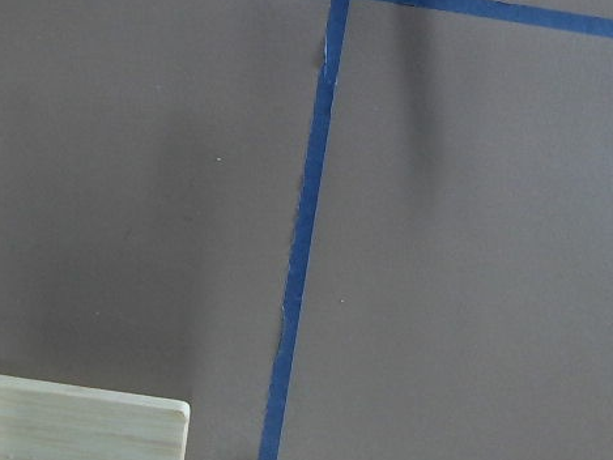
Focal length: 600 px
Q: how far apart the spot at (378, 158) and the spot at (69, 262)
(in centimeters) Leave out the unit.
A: 17.6
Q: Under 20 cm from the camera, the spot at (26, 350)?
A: No.
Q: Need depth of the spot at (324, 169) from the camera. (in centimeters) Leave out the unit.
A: 32.9
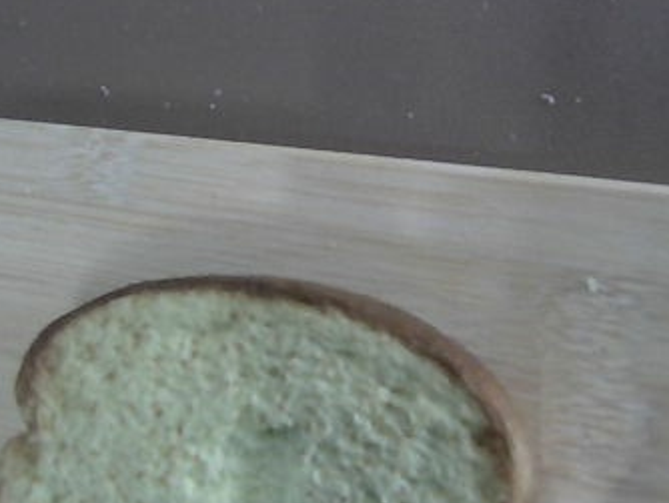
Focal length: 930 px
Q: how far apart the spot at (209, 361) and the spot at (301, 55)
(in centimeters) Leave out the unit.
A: 7.5
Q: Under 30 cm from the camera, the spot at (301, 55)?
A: Yes.
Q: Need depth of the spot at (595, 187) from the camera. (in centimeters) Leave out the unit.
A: 17.3
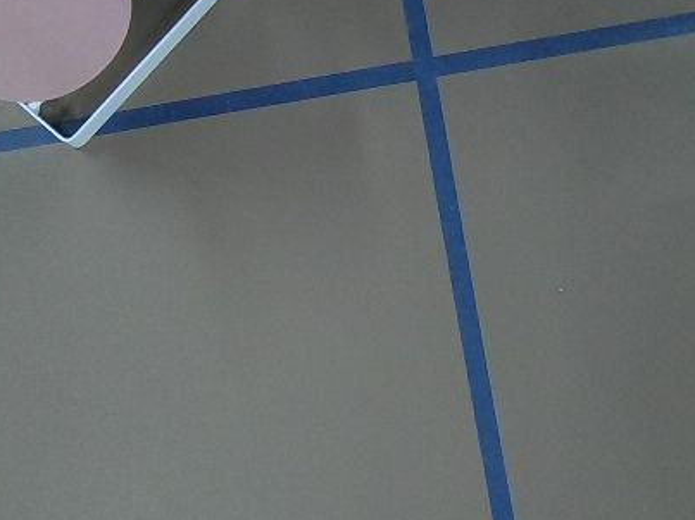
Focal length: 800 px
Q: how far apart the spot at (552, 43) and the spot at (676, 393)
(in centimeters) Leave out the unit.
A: 17.6
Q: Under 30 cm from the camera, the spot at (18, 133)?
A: No.
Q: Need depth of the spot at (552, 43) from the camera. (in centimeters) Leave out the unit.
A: 38.6
